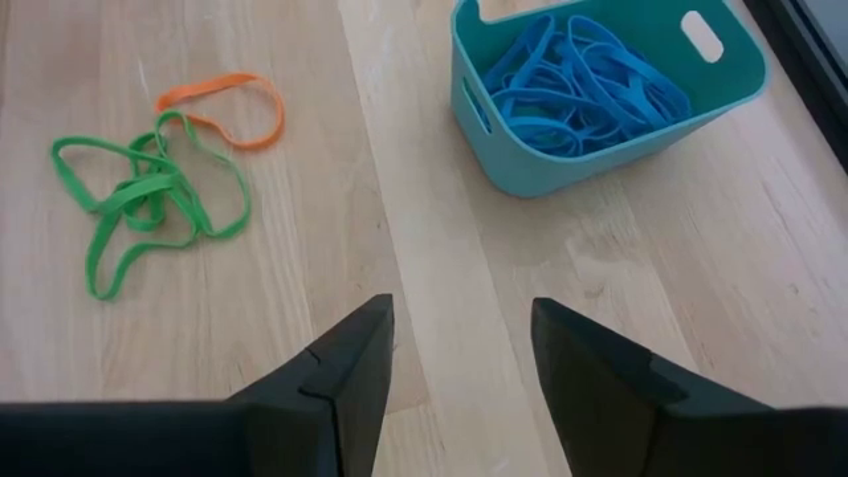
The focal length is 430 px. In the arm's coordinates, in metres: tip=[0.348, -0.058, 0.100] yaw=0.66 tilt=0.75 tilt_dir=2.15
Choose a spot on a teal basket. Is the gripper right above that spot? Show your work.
Teal basket: at (722, 84)
Spot straight below the gripper: (430, 361)
Error right in the image ~ 0.160 m
Error up in the image ~ 0.146 m
Image right, in the arm's axes = (cos(yaw), sin(yaw)) = (cos(0.66), sin(0.66)) = (0.790, 0.613)
Image up, in the arm's axes = (-sin(yaw), cos(yaw)) = (-0.613, 0.790)
Move = error right * image right + error up * image up = 0.160 * (0.790, 0.613) + 0.146 * (-0.613, 0.790) = (0.037, 0.213) m
New position = tip + move = (0.348, -0.058) + (0.037, 0.213) = (0.385, 0.155) m
Length of the move = sqrt(0.037**2 + 0.213**2) = 0.216 m
Lined up (within 0.02 m)? 0.216 >= 0.02, so no
